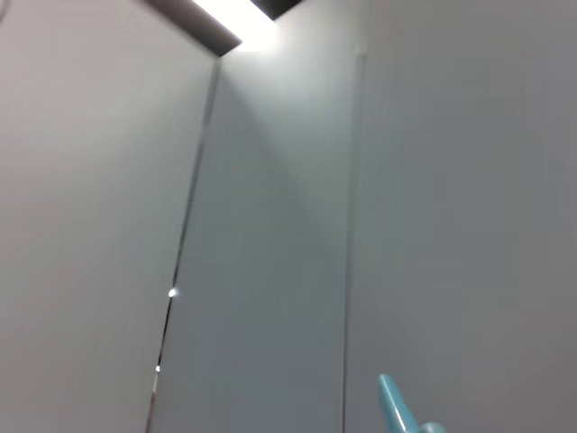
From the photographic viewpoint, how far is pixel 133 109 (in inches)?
40.79

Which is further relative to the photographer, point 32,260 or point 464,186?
point 32,260

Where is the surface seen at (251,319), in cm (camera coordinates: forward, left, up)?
(80.4, 6.4, -15.0)

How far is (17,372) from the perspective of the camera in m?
0.774

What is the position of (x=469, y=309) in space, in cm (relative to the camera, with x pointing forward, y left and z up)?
(56.1, -17.8, -9.4)

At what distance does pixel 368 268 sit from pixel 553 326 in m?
0.231

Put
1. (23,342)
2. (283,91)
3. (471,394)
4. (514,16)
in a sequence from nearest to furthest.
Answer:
(471,394) < (514,16) < (23,342) < (283,91)

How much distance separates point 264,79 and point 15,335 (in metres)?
0.592

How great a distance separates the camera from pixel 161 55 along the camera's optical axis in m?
1.121

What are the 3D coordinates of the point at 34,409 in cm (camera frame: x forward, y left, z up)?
(77.5, 36.6, -27.1)

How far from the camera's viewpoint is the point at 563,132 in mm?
558

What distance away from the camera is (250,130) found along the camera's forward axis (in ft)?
3.262

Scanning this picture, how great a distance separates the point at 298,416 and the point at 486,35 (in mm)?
521

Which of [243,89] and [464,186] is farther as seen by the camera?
[243,89]

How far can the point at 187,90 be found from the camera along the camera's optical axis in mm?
1142

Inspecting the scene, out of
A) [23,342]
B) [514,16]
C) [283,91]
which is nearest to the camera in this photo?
[514,16]

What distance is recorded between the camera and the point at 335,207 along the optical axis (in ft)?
2.487

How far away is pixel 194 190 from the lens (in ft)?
3.492

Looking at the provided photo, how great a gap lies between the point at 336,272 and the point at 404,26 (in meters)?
0.372

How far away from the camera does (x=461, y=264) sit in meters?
0.586

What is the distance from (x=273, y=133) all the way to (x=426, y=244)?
1.323ft

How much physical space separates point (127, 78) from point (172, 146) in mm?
151

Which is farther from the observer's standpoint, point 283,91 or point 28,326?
point 283,91
